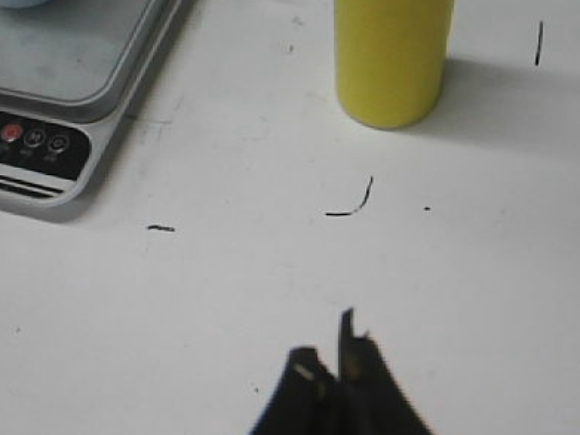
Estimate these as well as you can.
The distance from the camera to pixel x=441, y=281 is 382 mm.
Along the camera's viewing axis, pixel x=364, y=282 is 385 mm out.
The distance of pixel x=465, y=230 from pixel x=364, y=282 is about 64 mm.
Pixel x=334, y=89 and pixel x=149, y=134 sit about 116 mm from each other.
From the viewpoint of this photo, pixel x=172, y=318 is 383 mm away.
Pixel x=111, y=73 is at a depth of 421 mm.
